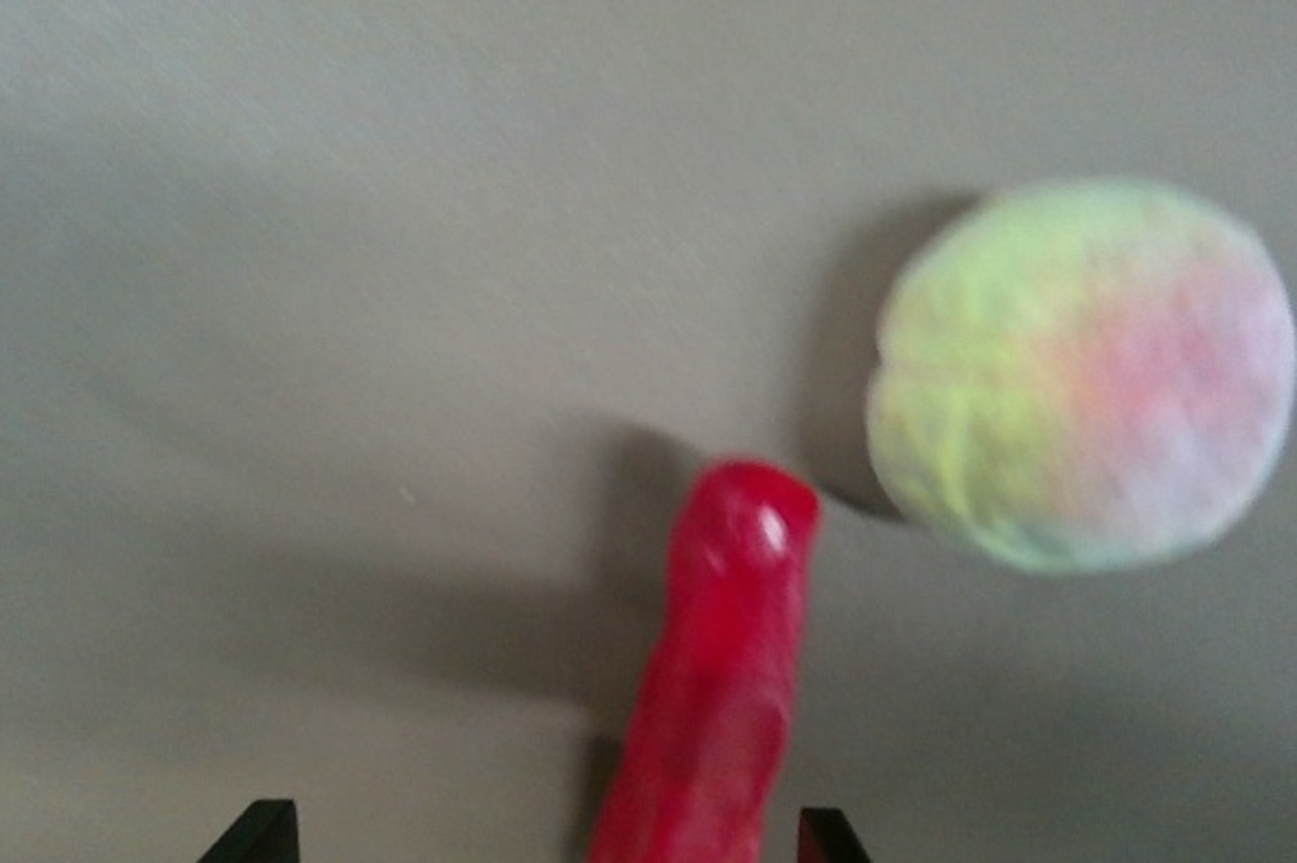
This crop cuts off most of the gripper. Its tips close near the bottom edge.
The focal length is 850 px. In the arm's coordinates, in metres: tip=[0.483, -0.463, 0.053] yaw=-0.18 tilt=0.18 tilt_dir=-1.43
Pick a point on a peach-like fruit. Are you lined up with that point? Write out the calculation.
Peach-like fruit: pixel (1083, 373)
Going straight down, the gripper lands at: (549, 714)
Gap right in the image ≈ 0.096 m
Gap up in the image ≈ 0.090 m
Image right, in the arm's axes = (cos(yaw), sin(yaw)) = (cos(-0.18), sin(-0.18)) = (0.984, -0.179)
Image up, in the arm's axes = (-sin(yaw), cos(yaw)) = (0.179, 0.984)
Move = gap right * image right + gap up * image up = 0.096 * (0.984, -0.179) + 0.090 * (0.179, 0.984) = (0.111, 0.071) m
Target = tip + move = (0.483, -0.463) + (0.111, 0.071) = (0.594, -0.392) m
Distance to move = sqrt(0.111^2 + 0.071^2) = 0.132 m
Lined up (within 0.02 m)? 0.132 >= 0.02, so no
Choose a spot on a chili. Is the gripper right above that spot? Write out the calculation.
Chili: pixel (710, 710)
Going straight down, the gripper lands at: (549, 714)
Gap right in the image ≈ 0.035 m
Gap up in the image ≈ 0.019 m
Image right, in the arm's axes = (cos(yaw), sin(yaw)) = (cos(-0.18), sin(-0.18)) = (0.984, -0.179)
Image up, in the arm's axes = (-sin(yaw), cos(yaw)) = (0.179, 0.984)
Move = gap right * image right + gap up * image up = 0.035 * (0.984, -0.179) + 0.019 * (0.179, 0.984) = (0.038, 0.012) m
Target = tip + move = (0.483, -0.463) + (0.038, 0.012) = (0.521, -0.451) m
Distance to move = sqrt(0.038^2 + 0.012^2) = 0.040 m
Lined up (within 0.02 m)? 0.040 >= 0.02, so no
